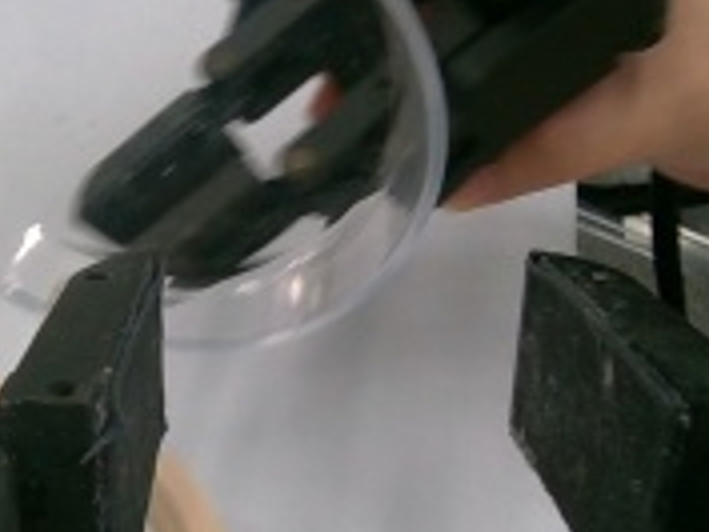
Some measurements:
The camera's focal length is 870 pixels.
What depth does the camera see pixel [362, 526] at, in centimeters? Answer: That's 26.0cm.
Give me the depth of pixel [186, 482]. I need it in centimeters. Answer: 15.0cm from the camera.
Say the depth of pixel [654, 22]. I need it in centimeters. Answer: I'd say 18.1cm.
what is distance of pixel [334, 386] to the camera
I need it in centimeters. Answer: Pixel [334, 386] sits about 28.3cm away.
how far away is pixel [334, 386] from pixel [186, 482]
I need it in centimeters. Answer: About 13.5cm.
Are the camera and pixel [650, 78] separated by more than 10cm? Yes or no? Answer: yes
